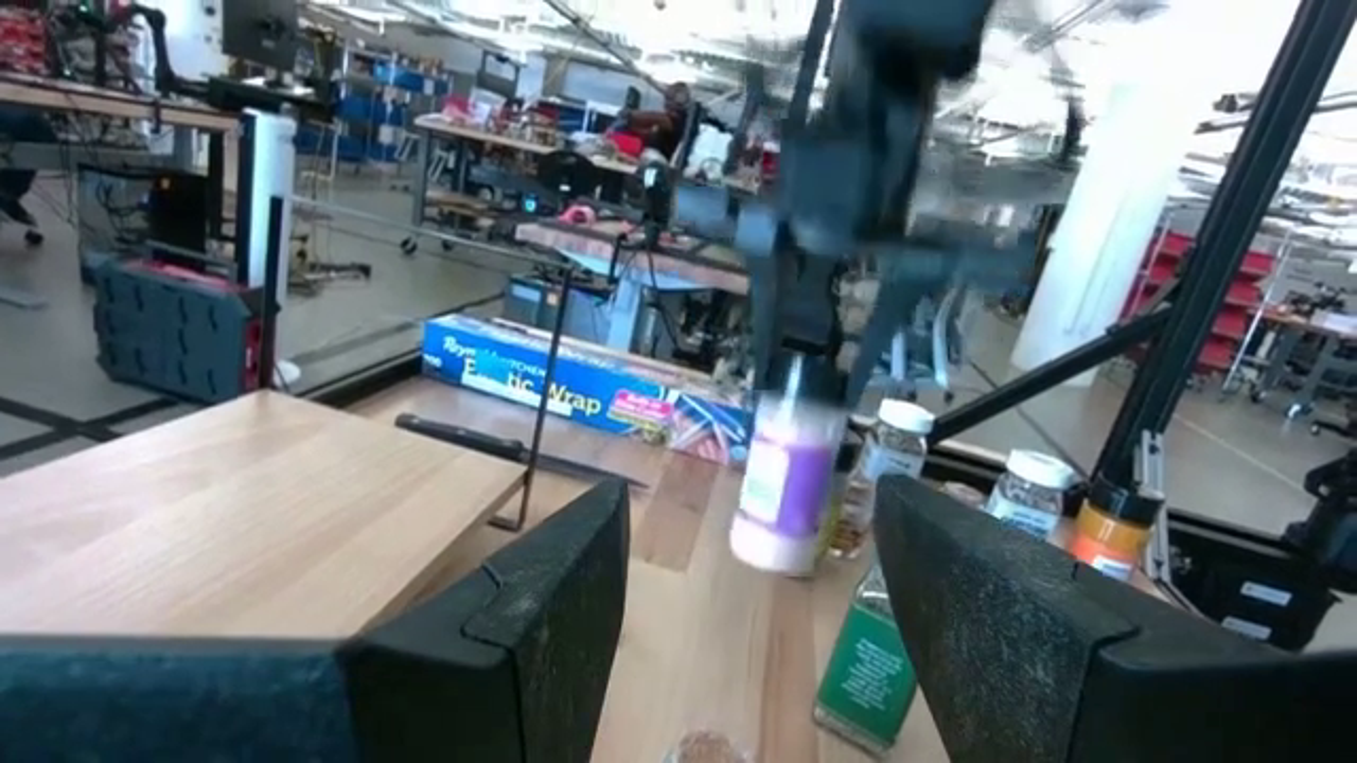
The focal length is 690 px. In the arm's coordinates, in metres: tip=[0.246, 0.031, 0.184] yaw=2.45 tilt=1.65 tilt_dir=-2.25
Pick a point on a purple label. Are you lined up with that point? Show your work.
Purple label: pixel (789, 469)
Spot straight below the gripper: below the image
Offset right in the image ≈ 0.060 m
Offset up in the image ≈ 0.220 m
Image right, in the arm's axes = (cos(yaw), sin(yaw)) = (cos(2.45), sin(2.45)) = (-0.770, 0.638)
Image up, in the arm's axes = (-sin(yaw), cos(yaw)) = (-0.638, -0.770)
Move = offset right · image right + offset up · image up = 0.060 · (-0.770, 0.638) + 0.220 · (-0.638, -0.770) = (-0.187, -0.131) m
Goal = tip + move = (0.246, 0.031) + (-0.187, -0.131) = (0.059, -0.100) m
Length of the move = √((-0.187)² + (-0.131)²) = 0.228 m
Lined up (within 0.02 m)? 0.228 ≥ 0.02, so no
